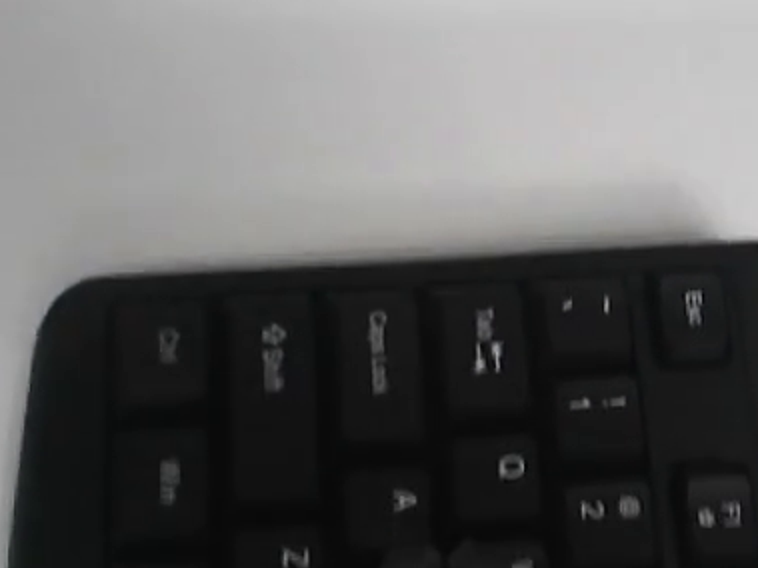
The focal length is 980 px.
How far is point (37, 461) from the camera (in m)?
0.174
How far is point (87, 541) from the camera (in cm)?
16.9
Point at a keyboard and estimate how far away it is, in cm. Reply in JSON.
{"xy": [595, 413], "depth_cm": 17.2}
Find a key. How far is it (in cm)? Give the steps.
Location: (269, 327)
Edges: (269, 296), (275, 502)
Size in the image = sqrt((275 - 269)**2 + (502 - 296)**2) = 206 px
True size ~ 3.7 cm
Distance = focal length * true size / size in the image = 980 * 3.7 / 206 = 17.6 cm
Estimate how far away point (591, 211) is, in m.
0.204
